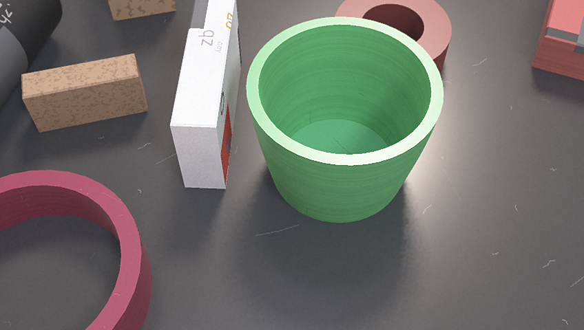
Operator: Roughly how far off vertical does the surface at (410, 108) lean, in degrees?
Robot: 8 degrees
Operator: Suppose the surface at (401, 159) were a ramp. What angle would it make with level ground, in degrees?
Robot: 85 degrees
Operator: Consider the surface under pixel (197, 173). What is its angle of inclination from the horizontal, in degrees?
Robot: 90 degrees
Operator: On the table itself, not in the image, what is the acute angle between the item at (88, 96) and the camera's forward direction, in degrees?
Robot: 75 degrees
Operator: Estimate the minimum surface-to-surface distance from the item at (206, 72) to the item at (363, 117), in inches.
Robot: 0.5 inches
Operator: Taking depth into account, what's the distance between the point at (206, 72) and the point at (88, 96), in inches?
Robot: 2.6 inches
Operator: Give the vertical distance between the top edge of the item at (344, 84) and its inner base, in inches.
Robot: 2.1 inches
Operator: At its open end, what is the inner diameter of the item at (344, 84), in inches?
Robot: 2.7 inches
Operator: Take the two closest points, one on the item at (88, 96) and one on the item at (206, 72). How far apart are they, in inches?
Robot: 1.0 inches
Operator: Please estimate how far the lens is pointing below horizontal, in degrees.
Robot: 55 degrees
